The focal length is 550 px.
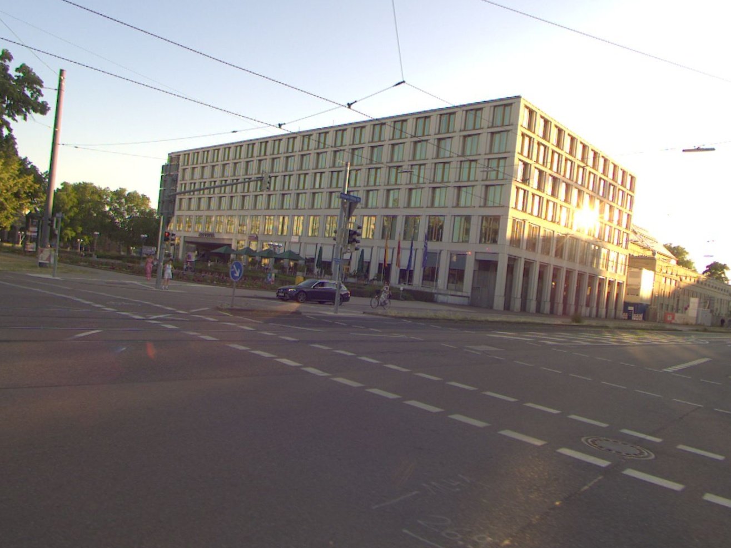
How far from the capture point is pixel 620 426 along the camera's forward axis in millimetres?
7451

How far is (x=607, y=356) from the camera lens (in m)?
18.0

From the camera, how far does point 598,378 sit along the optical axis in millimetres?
12333

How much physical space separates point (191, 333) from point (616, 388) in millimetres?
8812

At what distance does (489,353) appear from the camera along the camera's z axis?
14.4 metres

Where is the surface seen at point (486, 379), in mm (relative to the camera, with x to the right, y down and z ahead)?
(2227, 1859, 9953)

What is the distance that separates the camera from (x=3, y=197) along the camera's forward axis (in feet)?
126

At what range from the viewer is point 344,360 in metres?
9.93

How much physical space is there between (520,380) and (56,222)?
28582 millimetres

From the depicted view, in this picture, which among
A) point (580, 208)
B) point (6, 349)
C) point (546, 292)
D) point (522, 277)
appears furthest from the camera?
point (580, 208)

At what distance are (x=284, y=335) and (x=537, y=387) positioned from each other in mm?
5725

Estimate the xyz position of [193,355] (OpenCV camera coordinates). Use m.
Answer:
(-2.69, 1.23, 8.66)

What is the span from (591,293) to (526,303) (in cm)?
1923

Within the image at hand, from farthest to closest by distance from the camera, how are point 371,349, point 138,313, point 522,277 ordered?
point 522,277, point 138,313, point 371,349

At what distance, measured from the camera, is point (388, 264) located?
71.4 meters

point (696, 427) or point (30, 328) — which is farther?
point (30, 328)

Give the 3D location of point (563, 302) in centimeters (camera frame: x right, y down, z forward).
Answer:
(2661, 370, 7277)

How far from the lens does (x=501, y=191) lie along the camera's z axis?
61097 mm

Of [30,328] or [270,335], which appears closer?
[30,328]

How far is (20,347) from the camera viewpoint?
773 centimetres

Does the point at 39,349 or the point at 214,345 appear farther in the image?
the point at 214,345

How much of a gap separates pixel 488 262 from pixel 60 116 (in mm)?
45870

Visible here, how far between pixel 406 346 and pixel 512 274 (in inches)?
2297
